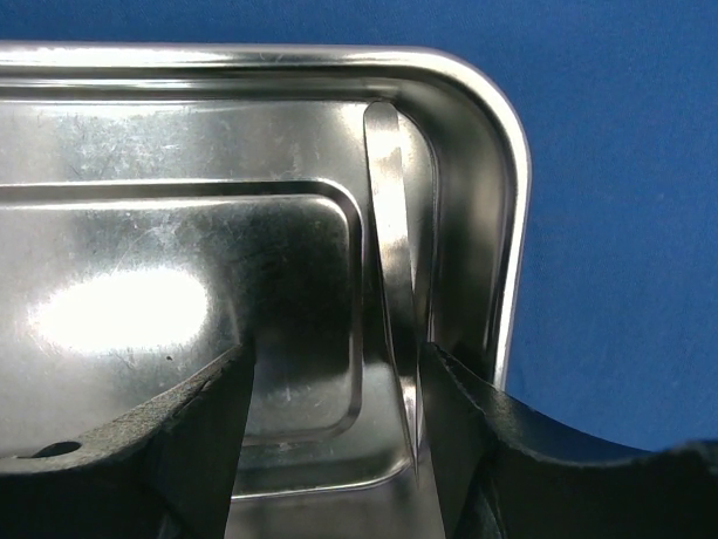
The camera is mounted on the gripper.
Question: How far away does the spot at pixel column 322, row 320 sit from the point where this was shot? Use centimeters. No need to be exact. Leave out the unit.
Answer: 15

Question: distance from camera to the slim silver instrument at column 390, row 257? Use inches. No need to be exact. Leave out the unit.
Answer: 5

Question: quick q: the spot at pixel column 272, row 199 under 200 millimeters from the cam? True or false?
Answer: true

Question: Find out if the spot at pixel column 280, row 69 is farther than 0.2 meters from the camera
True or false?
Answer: false

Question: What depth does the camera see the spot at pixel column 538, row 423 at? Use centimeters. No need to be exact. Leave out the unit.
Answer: 8

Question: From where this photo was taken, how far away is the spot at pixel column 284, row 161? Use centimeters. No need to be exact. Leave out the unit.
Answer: 13

